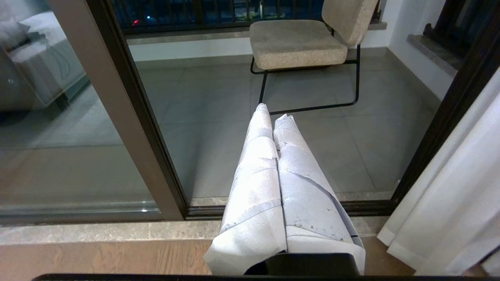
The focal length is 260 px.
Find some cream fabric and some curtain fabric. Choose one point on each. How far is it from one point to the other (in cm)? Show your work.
Cream fabric: at (292, 43), depth ≈ 152.4 cm
Curtain fabric: at (440, 233), depth ≈ 78.3 cm
Offset across the image ≈ 94.7 cm
Depth offset = 152.4 − 78.3 = 74.1 cm
Total distance = √(offset across the image² + depth offset²) = √(94.7² + 74.1²) = 120.2 cm
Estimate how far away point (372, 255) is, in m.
0.973
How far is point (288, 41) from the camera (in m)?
1.558
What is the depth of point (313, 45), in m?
1.503
